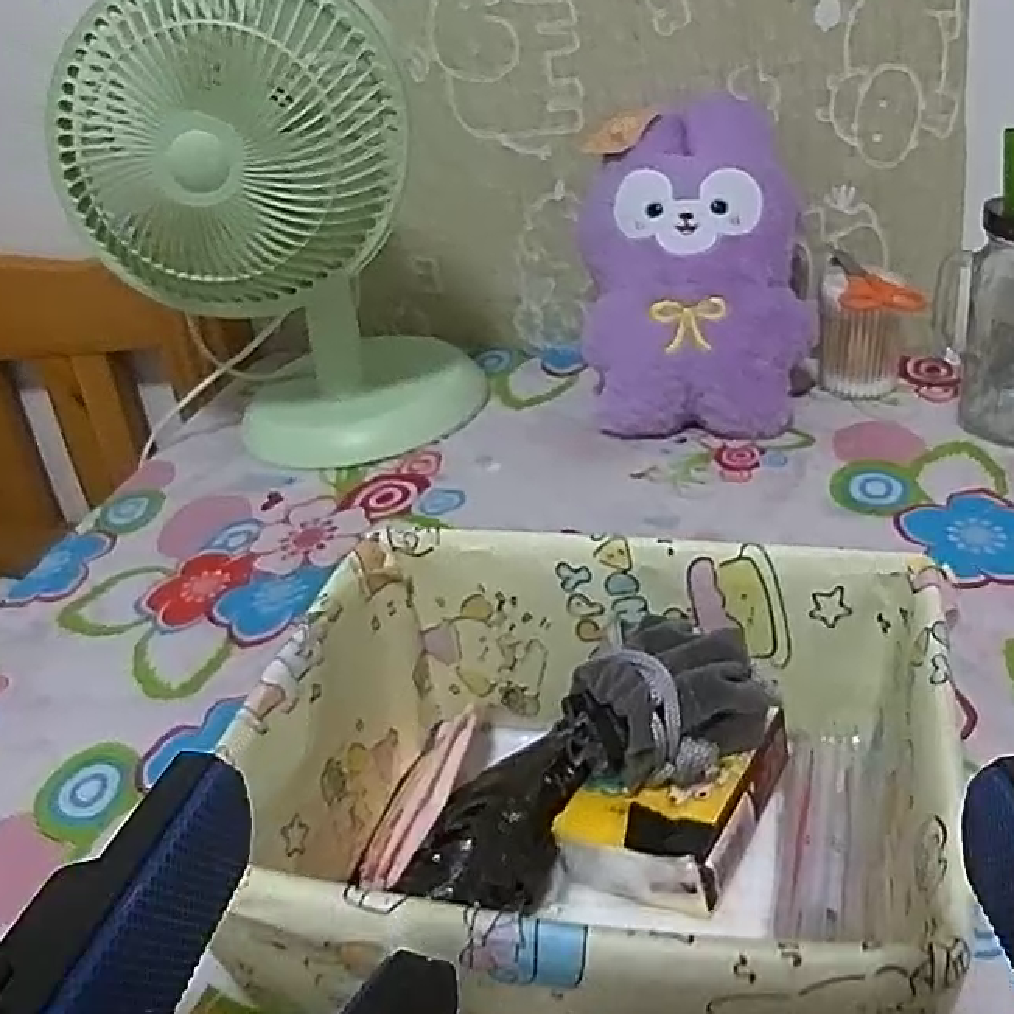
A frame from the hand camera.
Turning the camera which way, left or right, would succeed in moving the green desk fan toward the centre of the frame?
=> left
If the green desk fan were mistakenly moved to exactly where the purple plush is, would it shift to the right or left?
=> right
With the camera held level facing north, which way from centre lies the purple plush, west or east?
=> east
